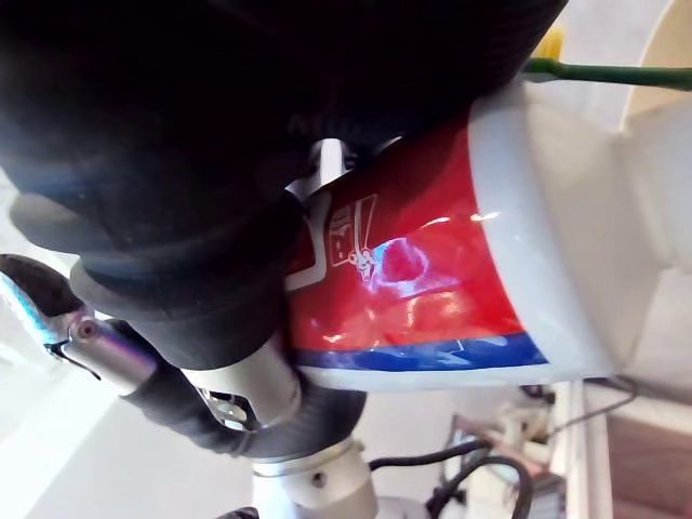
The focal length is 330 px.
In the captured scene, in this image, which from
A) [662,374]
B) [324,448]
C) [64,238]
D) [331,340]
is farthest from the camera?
[662,374]

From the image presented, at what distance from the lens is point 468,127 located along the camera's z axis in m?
0.06

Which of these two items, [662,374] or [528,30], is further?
[662,374]

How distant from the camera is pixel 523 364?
70 millimetres

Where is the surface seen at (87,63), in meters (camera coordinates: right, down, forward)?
(-0.033, -0.028, 0.044)

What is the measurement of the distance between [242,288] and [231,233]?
0.049ft

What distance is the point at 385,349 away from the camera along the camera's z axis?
83mm

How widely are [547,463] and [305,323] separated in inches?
31.27

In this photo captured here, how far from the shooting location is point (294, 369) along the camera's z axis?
13.6 cm

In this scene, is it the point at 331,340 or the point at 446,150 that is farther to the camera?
the point at 331,340

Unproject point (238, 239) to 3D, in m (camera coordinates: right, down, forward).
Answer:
(-0.022, -0.007, 0.074)

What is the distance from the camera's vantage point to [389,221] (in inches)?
3.10

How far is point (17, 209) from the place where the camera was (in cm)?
6.3

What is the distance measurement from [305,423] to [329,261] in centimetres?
11.7

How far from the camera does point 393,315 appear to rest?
7.9 centimetres

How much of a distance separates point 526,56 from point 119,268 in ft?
0.33

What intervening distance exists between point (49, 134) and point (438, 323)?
0.08 m

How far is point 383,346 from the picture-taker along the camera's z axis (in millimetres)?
83

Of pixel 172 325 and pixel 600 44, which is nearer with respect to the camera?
pixel 172 325

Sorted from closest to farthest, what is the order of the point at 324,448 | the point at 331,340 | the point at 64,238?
1. the point at 64,238
2. the point at 331,340
3. the point at 324,448

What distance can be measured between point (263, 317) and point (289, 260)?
2.3 centimetres

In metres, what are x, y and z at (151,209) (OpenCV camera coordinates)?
(-0.033, -0.011, 0.060)

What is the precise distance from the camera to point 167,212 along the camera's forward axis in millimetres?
62
